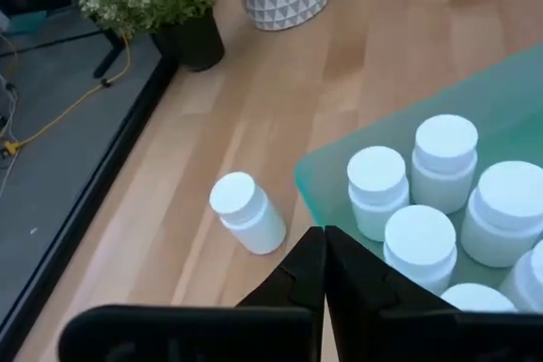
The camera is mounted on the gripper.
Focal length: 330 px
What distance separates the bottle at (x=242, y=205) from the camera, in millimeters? Depth: 222 mm.
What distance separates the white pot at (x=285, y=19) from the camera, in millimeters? Depth: 450 mm.
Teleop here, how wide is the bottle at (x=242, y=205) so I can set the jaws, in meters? The bottle at (x=242, y=205): about 0.036 m.
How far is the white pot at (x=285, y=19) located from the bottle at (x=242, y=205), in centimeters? Around 33.5 cm.
